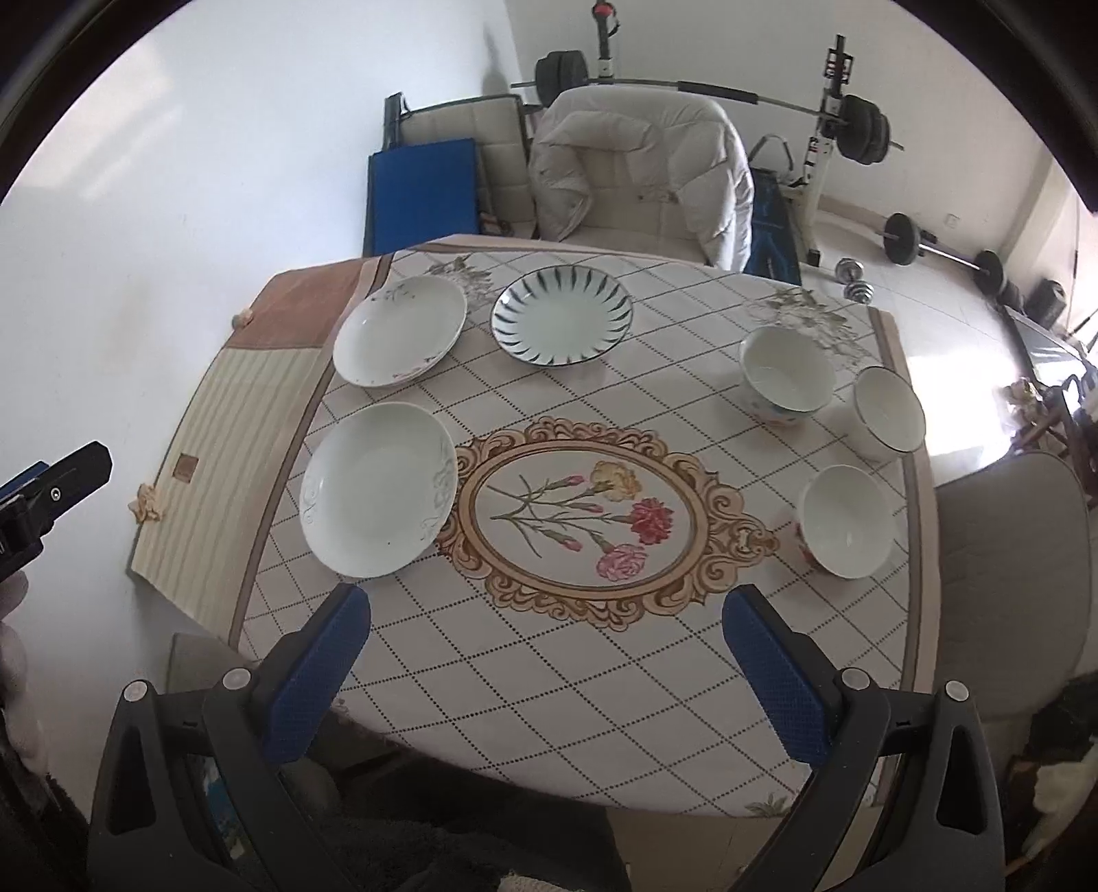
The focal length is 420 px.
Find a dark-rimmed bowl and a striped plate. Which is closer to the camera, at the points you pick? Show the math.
Dark-rimmed bowl: pixel (889, 410), depth ≈ 39.3 cm
Striped plate: pixel (561, 314), depth ≈ 53.7 cm
Compare the depths: 39.3 < 53.7
Closer to the camera: dark-rimmed bowl
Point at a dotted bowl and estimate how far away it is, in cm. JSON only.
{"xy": [786, 374], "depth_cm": 43.2}
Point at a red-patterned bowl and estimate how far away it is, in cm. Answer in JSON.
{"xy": [849, 520], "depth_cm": 35.7}
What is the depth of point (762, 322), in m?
0.497
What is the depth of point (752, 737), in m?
0.309
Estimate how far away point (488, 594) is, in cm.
40.8
